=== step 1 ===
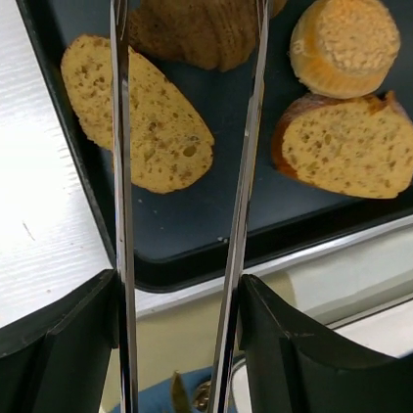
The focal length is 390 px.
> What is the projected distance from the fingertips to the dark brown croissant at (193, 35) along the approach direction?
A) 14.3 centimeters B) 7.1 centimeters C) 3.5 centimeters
A
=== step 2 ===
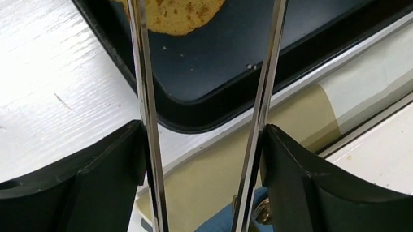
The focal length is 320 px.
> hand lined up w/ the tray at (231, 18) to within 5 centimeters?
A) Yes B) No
A
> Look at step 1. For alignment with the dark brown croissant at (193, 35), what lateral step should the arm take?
Right 0.5 centimeters
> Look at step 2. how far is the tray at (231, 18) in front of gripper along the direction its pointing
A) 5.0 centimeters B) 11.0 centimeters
B
